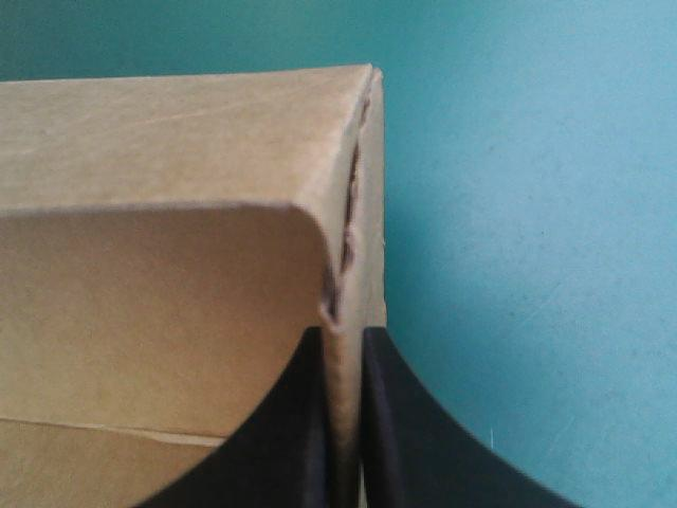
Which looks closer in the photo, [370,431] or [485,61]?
[370,431]

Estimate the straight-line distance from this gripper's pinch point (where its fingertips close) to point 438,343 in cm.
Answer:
12.5

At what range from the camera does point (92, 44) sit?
0.30m

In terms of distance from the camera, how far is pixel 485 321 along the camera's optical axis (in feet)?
0.77

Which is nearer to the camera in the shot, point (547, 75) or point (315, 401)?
point (315, 401)

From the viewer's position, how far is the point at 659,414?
0.21 metres

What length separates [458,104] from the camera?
0.25 m

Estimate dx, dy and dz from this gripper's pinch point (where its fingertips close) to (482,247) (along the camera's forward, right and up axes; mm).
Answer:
(115, 65, 24)

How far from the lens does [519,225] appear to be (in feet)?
0.77

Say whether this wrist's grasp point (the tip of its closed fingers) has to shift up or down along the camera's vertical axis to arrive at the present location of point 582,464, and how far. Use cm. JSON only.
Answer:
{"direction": "down", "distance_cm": 6.5}

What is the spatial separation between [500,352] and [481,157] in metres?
0.09

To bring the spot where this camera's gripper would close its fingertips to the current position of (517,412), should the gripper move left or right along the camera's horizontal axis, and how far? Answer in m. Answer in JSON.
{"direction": "right", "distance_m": 0.076}

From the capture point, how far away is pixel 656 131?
0.742 feet

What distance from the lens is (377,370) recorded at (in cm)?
9.7

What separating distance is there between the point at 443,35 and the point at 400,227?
9.4 cm

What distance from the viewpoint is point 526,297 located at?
232 mm

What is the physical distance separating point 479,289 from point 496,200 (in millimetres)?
41

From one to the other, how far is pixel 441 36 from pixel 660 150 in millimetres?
109

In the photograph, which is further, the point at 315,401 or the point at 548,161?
the point at 548,161

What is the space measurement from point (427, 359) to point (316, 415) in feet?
0.54

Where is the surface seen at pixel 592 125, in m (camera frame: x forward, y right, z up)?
(0.232, 0.113, 0.046)

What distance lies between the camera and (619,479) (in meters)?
0.21

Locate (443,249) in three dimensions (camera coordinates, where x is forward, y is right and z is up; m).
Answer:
(0.241, 0.049, -0.009)

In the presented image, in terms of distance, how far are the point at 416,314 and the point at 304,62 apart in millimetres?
137

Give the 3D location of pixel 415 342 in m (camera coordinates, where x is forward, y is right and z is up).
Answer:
(0.240, 0.036, -0.052)
